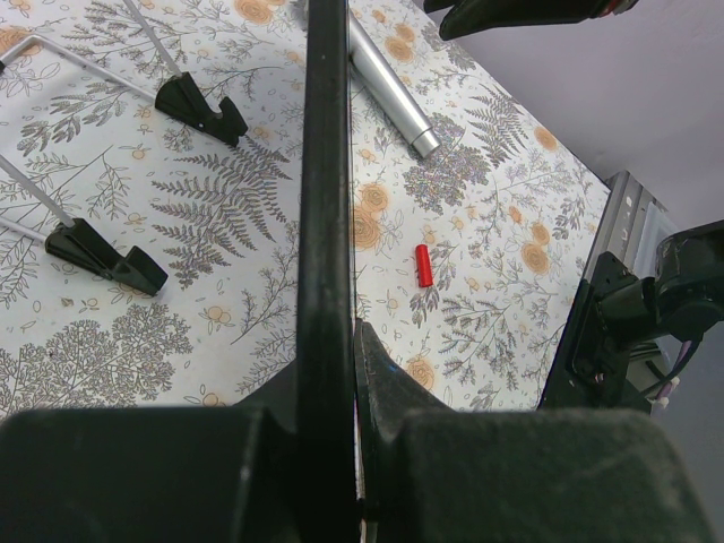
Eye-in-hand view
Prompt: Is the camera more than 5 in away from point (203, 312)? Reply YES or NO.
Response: YES

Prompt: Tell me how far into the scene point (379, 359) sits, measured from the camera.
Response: 0.106 m

